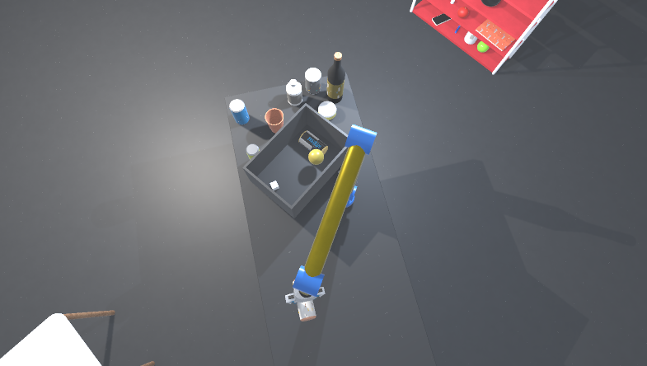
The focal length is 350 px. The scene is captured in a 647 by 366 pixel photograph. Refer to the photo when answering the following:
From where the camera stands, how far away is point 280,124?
1537 millimetres

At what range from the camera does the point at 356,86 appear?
98.45 inches

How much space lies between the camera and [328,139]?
159.3 cm

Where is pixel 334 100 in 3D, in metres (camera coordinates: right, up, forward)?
(0.051, 0.388, 1.639)

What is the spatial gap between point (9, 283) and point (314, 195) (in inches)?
77.94

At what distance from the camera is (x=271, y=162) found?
5.143 ft

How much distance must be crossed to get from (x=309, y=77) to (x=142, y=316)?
5.399 ft

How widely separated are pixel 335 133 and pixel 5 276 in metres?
2.182

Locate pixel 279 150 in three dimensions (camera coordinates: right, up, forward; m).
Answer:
(-0.194, 0.147, 1.565)

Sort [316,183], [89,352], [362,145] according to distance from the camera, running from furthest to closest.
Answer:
[89,352] > [316,183] > [362,145]

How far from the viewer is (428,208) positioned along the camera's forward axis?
2.238 meters

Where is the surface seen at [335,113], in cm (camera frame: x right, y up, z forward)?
(5.8, 32.4, 162.7)

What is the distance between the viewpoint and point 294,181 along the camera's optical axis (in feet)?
5.060

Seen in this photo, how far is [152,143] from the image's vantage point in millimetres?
2345

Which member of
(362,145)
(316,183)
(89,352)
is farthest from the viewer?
(89,352)

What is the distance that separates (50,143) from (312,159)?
6.528ft

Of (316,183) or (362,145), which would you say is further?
(316,183)

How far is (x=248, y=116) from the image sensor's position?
1612 mm

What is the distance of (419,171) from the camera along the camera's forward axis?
2315 millimetres

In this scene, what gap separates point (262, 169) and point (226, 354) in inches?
44.95

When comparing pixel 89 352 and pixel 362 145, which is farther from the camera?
pixel 89 352

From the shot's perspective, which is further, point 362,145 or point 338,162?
point 338,162

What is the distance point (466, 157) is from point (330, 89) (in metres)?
1.235
